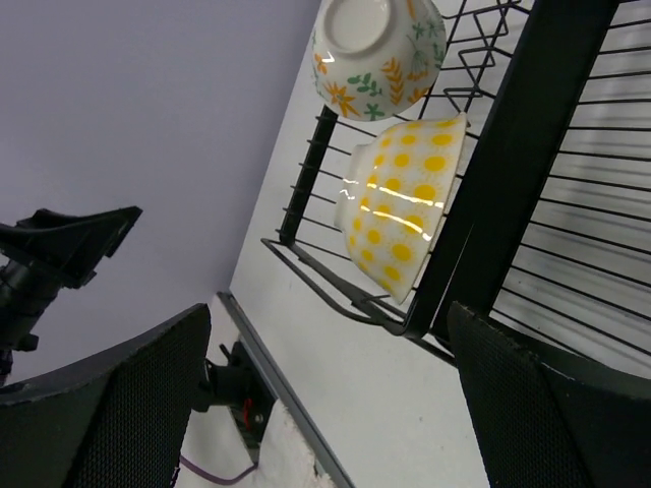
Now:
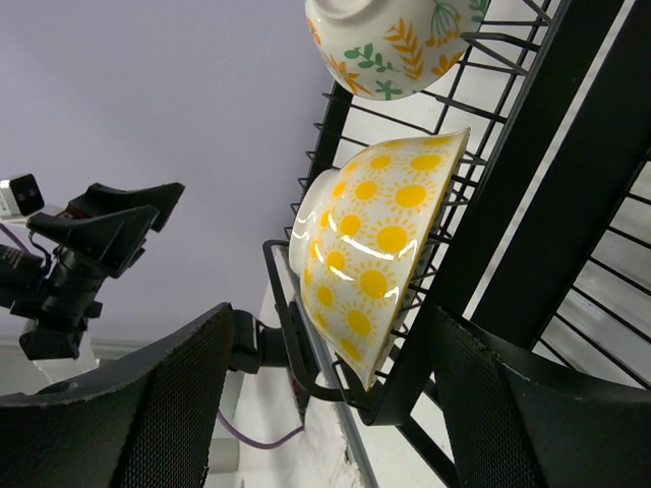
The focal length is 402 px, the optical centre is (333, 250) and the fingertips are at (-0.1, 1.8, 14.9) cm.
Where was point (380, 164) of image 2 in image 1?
[409, 141]
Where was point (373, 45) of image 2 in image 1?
[371, 74]
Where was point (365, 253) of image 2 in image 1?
[408, 202]
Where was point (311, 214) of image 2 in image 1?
[355, 182]
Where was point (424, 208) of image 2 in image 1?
[446, 172]
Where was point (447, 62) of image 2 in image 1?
[417, 94]
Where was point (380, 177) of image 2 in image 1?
[411, 150]
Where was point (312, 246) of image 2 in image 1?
[362, 202]
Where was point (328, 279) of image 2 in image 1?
[376, 224]
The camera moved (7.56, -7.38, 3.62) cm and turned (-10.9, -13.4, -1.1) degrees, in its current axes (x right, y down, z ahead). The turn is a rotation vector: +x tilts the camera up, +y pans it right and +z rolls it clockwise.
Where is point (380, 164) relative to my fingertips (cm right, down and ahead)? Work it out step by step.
Same point in image 1: (409, 141)
Lens distortion: small
Corrected for the turn = (409, 141) rotated by (10.9, 13.4, 1.1) degrees = (527, 43)
Parallax in x = 527 − 380 = 147 px
Pixels from centre = 527 − 333 = 194 px
Depth = (focal length × move right − pixels from centre × move ahead) ÷ parallax = (402 × 7.56 − 194 × 3.62) ÷ 147 = (3039.12 − 702.28) ÷ 147 = 2336.84 ÷ 147 = 15.9 cm
Right of the camera = (x − centre x) × depth ÷ focal length = (380 − 333) × 15.9 ÷ 402 = 1.9 cm
Down from the camera = (y − centre y) × depth ÷ focal length = (164 − 250) × 15.9 ÷ 402 = -3.4 cm
From the fingertips = (right, down, depth) − fingertips = (1.9, -3.4, 15.9) − (-0.1, 1.8, 14.9) = (2.0, -5.2, 1.0) cm
Would the fingertips close on that exact spot? no
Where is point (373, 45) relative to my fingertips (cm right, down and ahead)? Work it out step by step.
Same point in image 1: (371, 74)
Lens distortion: small
Corrected for the turn = (371, 74) rotated by (10.9, 13.4, 1.1) degrees = (486, -39)
Parallax in x = 486 − 373 = 113 px
Pixels from centre = 486 − 333 = 153 px
Depth = (focal length × move right − pixels from centre × move ahead) ÷ parallax = (402 × 7.56 − 153 × 3.62) ÷ 113 = (3039.12 − 553.86) ÷ 113 = 2485.26 ÷ 113 = 22.0 cm
Right of the camera ≈ 2.2 cm
Down from the camera ≈ -11.4 cm
From the fingertips = (right, down, depth) − fingertips = (2.2, -11.4, 22.0) − (-0.1, 1.8, 14.9) = (2.3, -13.2, 7.1) cm
Would the fingertips close on that exact spot? no
